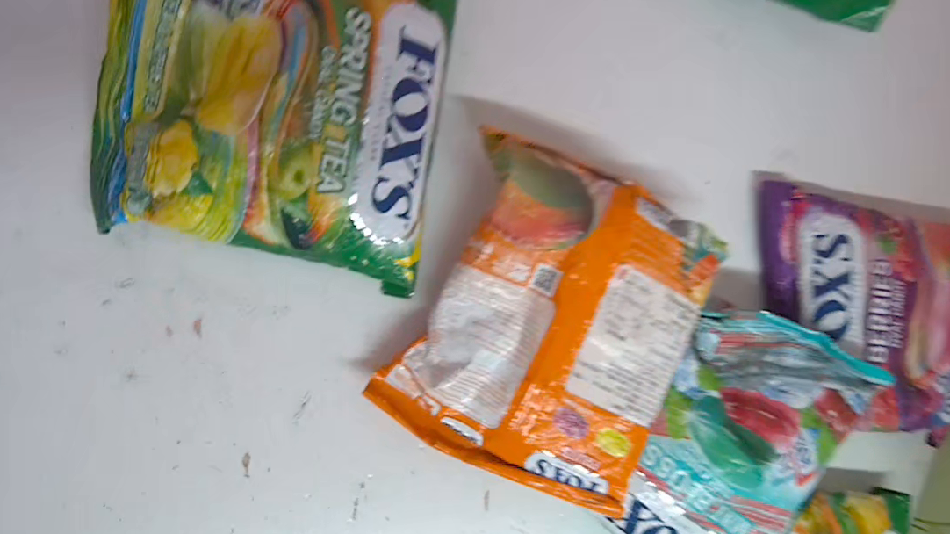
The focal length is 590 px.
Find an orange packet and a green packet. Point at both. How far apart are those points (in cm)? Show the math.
Orange packet: pixel (529, 386), depth ≈ 26.7 cm
Green packet: pixel (271, 71), depth ≈ 24.0 cm
Gap in the image plane ≈ 16.4 cm
Depth gap = 26.7 - 24.0 = 2.7 cm
Straight-line distance = √(gap in the image plane² + depth gap²) = √(16.4² + 2.7²) = 16.6 cm
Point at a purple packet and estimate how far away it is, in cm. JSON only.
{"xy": [874, 276], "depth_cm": 32.7}
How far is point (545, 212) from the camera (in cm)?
25.8
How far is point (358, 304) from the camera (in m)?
0.288
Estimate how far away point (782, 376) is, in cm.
30.3
